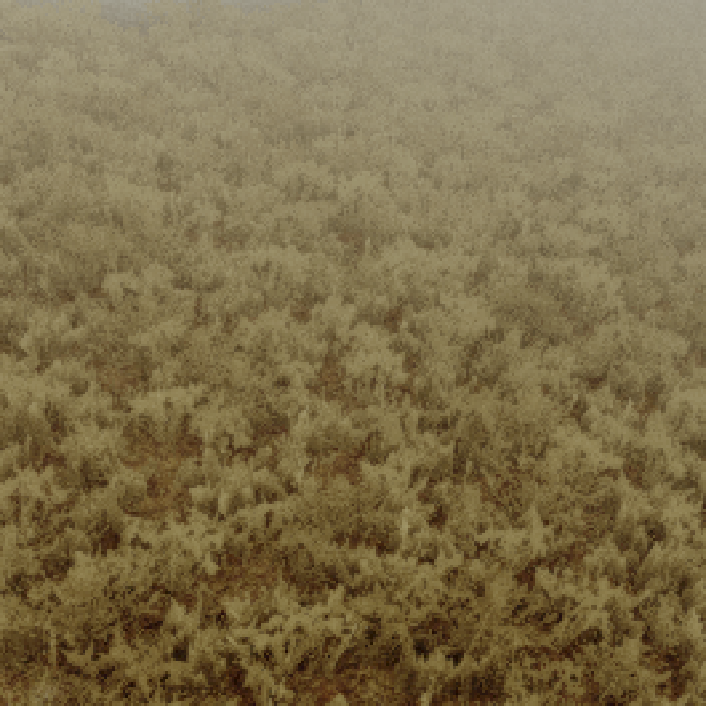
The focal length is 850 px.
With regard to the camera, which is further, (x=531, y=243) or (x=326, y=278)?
(x=531, y=243)

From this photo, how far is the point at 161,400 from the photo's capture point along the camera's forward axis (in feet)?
21.4

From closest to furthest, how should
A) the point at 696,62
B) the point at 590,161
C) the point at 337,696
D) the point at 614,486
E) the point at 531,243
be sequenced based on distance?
the point at 337,696
the point at 614,486
the point at 531,243
the point at 590,161
the point at 696,62

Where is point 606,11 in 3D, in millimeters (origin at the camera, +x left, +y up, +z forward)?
(-6061, 8266, 19255)

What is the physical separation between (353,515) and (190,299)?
9.40ft

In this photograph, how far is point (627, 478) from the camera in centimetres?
727

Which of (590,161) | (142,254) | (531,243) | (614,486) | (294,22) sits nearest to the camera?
(614,486)

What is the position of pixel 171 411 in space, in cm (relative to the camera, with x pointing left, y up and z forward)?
(124, -39, 667)

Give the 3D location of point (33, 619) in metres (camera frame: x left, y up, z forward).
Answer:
(1.60, -1.37, 5.09)

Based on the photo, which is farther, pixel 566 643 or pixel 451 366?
pixel 451 366

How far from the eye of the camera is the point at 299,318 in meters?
8.37

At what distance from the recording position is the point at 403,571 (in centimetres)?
576

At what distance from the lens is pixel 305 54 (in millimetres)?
13195

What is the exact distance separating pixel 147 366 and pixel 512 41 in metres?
10.7

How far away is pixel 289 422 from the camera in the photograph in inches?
279

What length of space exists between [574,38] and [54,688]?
1577 cm

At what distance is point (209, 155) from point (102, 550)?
5.00 metres

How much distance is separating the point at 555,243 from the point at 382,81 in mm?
4285

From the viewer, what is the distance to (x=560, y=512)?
6494 mm

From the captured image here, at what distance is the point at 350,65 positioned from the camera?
13.5 m

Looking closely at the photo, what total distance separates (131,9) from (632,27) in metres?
12.3

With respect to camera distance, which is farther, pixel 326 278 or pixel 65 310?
pixel 326 278

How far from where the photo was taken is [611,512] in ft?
22.5
